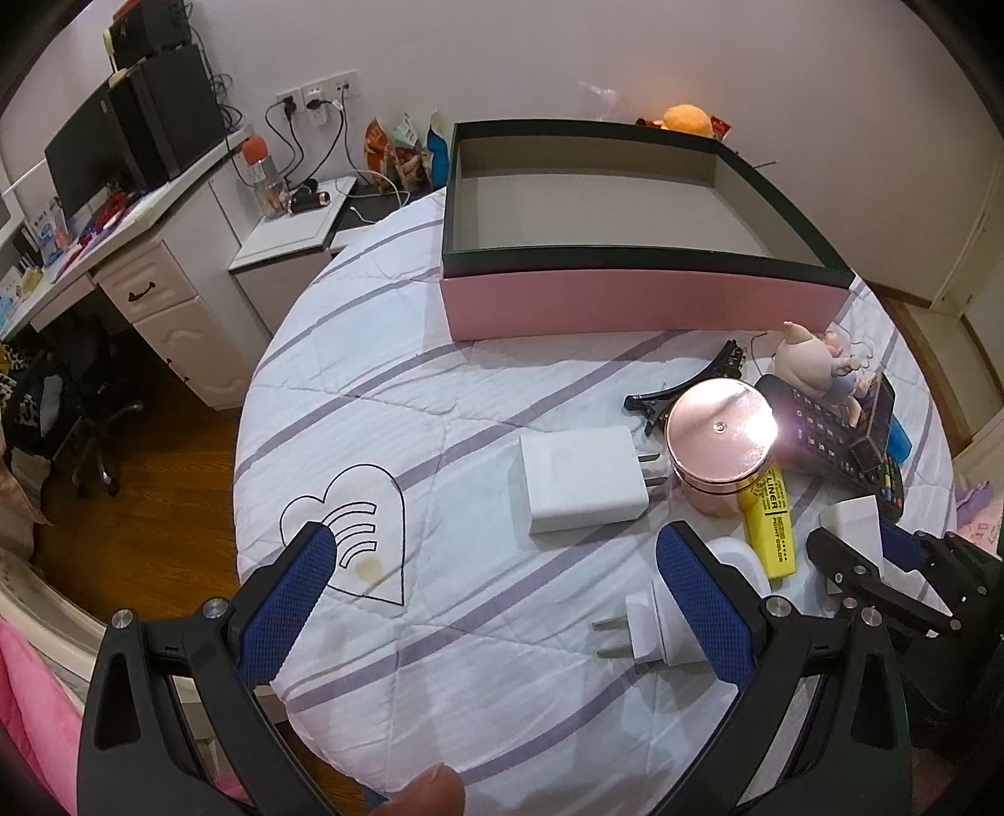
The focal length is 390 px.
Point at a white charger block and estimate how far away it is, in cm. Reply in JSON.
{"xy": [583, 477], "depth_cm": 15.0}
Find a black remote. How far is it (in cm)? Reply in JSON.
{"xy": [814, 437], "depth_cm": 14.6}
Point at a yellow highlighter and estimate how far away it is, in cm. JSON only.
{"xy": [765, 511], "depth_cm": 14.5}
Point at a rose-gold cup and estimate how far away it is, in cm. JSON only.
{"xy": [720, 429], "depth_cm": 12.8}
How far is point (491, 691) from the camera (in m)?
0.12
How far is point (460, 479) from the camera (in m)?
0.17
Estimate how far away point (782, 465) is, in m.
0.15
